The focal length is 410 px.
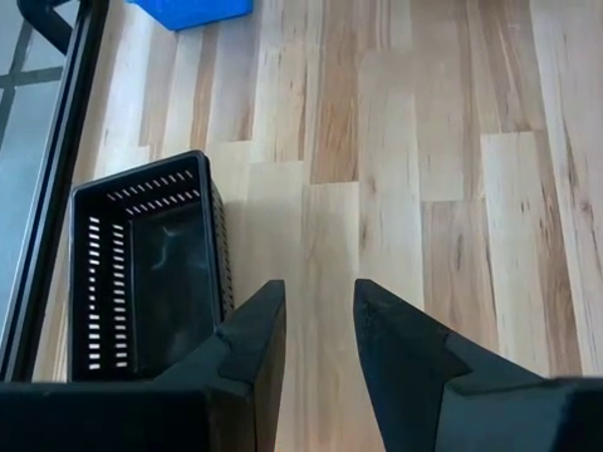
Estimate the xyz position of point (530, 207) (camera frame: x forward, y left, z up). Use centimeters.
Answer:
(27.2, -15.1, 1.2)

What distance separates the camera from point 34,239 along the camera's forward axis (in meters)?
0.35

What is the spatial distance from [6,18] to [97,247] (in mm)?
2219

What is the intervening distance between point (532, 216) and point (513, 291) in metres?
0.05

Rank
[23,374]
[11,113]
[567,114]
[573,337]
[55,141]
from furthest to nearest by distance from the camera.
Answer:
[11,113] → [55,141] → [23,374] → [567,114] → [573,337]

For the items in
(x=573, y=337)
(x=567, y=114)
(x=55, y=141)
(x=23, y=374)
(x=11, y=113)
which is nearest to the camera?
(x=573, y=337)

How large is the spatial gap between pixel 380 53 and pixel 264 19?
0.12 metres

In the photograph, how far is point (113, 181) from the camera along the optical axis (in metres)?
0.29

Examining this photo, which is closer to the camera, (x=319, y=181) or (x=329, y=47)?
(x=319, y=181)

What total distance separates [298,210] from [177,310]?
0.392 ft

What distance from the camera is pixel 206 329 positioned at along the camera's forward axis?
0.30 m

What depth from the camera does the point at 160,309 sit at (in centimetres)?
30.9

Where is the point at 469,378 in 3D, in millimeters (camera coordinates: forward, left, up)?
(59, -24, -22)

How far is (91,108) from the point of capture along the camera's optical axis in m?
0.40

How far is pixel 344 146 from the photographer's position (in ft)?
1.04

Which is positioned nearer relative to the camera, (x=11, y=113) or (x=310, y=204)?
(x=310, y=204)

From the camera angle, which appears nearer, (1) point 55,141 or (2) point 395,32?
(2) point 395,32

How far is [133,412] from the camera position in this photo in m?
0.04

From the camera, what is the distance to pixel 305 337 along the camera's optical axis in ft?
0.93

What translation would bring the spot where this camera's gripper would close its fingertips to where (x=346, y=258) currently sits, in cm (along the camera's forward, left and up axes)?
(18.3, -2.5, -0.3)

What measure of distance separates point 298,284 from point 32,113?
181.9 centimetres

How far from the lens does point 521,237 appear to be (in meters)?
0.27

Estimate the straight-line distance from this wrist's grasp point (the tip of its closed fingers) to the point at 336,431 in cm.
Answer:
19.1

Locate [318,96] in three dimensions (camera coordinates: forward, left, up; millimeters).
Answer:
(336, -14, 107)

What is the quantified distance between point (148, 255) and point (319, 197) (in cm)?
14.5

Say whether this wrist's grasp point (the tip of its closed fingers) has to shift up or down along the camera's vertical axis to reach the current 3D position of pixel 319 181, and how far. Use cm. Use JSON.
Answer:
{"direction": "up", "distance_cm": 5.4}

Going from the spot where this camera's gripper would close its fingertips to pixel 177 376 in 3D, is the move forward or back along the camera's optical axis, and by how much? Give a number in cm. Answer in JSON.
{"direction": "back", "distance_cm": 5.2}
